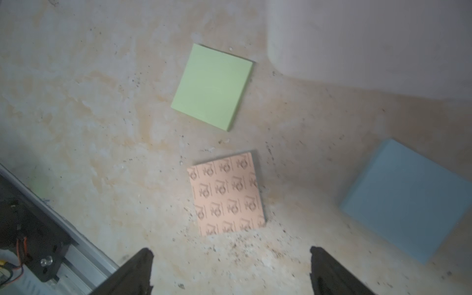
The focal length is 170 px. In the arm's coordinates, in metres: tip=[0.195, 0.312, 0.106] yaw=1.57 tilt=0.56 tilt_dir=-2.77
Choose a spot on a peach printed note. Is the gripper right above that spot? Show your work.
Peach printed note: pixel (227, 194)
Going straight down, the gripper lands at: (255, 209)
Gap right in the image ≈ -0.031 m
Gap up in the image ≈ 0.013 m
Image right, in the arm's axes = (cos(yaw), sin(yaw)) = (cos(1.57), sin(1.57)) = (0.001, 1.000)
Image up, in the arm's axes = (-sin(yaw), cos(yaw)) = (-1.000, 0.001)
Move = gap right × image right + gap up × image up = -0.031 × (0.001, 1.000) + 0.013 × (-1.000, 0.001) = (-0.013, -0.031) m
New position = tip + move = (0.195, 0.312) + (-0.013, -0.031) = (0.182, 0.281) m
Length of the move = √((-0.013)² + (-0.031)²) = 0.034 m
Lined up (within 0.02 m)? 0.034 ≥ 0.02, so no
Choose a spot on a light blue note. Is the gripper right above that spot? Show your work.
Light blue note: pixel (405, 201)
Going straight down, the gripper lands at: (255, 209)
Gap right in the image ≈ 0.134 m
Gap up in the image ≈ 0.015 m
Image right, in the arm's axes = (cos(yaw), sin(yaw)) = (cos(1.57), sin(1.57)) = (0.001, 1.000)
Image up, in the arm's axes = (-sin(yaw), cos(yaw)) = (-1.000, 0.001)
Move = gap right × image right + gap up × image up = 0.134 × (0.001, 1.000) + 0.015 × (-1.000, 0.001) = (-0.015, 0.134) m
New position = tip + move = (0.195, 0.312) + (-0.015, 0.134) = (0.180, 0.446) m
Length of the move = √((-0.015)² + 0.134²) = 0.135 m
Lined up (within 0.02 m)? 0.135 ≥ 0.02, so no
